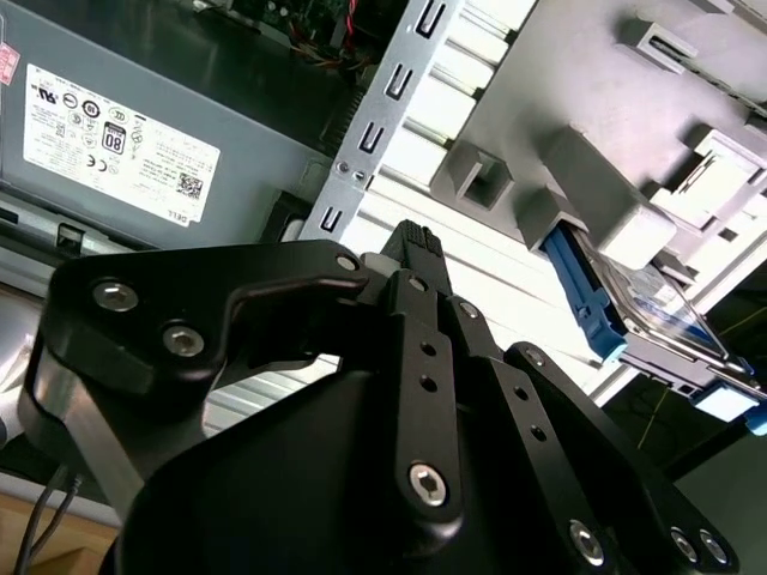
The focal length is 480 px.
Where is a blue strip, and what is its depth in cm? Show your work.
Location: (590, 302)
Endpoints: (568, 302), (598, 287)
Size in the image = sqrt((598 - 568)^2 + (302 - 287)^2) = 34 px
Real size: about 1.9 cm
Distance from the camera = focal length * real size / size in the image = 480 * 1.9 / 34 = 26.8 cm
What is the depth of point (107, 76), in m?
0.183
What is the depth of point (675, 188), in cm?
34.6
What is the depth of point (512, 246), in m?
0.393
